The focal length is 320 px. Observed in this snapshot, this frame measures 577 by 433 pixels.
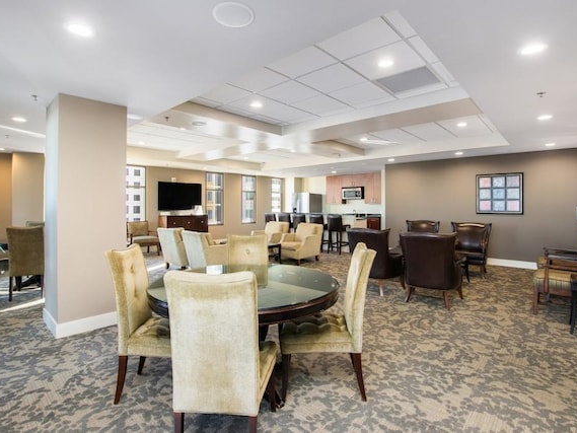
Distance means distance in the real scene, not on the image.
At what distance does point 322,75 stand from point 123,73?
1.92 meters

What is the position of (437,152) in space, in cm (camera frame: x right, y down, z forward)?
(312, -134, 677)

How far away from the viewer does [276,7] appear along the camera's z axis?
1818 millimetres

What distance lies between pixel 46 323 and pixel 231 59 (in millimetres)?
3401

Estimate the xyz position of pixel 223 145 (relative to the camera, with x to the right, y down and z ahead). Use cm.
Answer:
(-140, -152, 682)

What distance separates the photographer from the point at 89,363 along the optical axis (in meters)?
2.61

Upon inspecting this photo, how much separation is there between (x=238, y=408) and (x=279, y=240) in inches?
232

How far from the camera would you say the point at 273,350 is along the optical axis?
1932 millimetres

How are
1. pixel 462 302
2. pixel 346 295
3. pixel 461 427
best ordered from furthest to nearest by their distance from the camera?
pixel 462 302 > pixel 346 295 > pixel 461 427

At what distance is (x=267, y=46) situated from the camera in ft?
7.45

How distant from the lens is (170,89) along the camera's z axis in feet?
10.1

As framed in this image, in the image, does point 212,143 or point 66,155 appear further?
point 212,143

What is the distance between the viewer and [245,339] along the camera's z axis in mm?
1531

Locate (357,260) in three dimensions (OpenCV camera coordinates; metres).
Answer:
(0.50, 0.32, 2.33)

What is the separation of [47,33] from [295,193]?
36.5 ft

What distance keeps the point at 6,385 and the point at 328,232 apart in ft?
24.9

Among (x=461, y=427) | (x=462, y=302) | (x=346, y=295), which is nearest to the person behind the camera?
(x=461, y=427)

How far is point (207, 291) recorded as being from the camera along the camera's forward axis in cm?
146

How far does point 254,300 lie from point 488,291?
4.74m

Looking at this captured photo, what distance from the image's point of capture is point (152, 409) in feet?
6.65

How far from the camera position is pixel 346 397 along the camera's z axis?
7.23 ft

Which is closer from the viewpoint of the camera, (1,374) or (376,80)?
(1,374)

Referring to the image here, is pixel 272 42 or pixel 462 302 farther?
pixel 462 302
